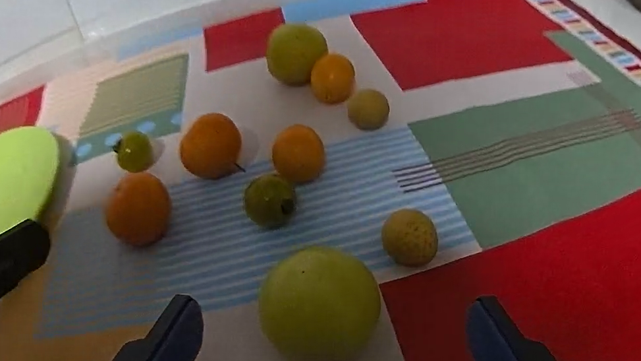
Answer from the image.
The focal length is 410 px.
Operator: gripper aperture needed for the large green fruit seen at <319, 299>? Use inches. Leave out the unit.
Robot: 1.9
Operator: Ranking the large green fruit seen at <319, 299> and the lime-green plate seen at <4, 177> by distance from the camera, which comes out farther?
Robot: lime-green plate
